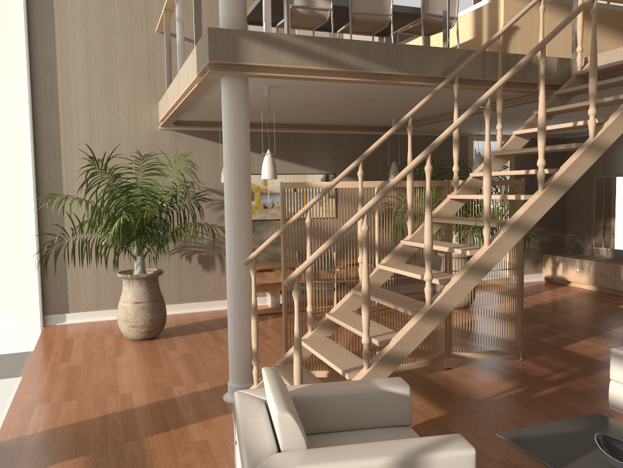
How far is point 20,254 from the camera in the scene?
17.1 feet

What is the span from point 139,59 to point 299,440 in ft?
19.6

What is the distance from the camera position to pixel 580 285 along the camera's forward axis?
868 centimetres

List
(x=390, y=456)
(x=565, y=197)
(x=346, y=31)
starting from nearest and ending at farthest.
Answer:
(x=390, y=456) → (x=346, y=31) → (x=565, y=197)

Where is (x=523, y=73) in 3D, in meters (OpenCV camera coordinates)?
(1.81, -1.36, 4.78)

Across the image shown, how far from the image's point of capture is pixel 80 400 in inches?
169

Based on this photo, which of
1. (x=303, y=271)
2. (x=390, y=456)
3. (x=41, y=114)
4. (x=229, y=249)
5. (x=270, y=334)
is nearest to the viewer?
(x=390, y=456)

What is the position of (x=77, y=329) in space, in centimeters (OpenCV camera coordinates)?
(-273, 111, 655)

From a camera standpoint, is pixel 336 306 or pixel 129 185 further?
pixel 129 185

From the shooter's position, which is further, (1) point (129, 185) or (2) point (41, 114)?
(2) point (41, 114)

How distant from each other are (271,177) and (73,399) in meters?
2.37

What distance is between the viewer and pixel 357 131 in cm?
801

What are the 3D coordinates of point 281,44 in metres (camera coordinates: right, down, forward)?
(-0.22, -1.36, 4.02)

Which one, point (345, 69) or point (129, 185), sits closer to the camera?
point (345, 69)

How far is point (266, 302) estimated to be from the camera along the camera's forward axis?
774 cm

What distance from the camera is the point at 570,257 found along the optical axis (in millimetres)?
8808

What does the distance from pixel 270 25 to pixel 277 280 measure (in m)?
3.06

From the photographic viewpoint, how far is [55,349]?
18.8ft

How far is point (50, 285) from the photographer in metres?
6.78

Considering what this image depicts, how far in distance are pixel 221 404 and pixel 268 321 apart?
263cm

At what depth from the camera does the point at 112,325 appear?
6705 mm

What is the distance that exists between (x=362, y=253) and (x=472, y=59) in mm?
1786

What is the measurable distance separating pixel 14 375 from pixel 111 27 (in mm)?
4301
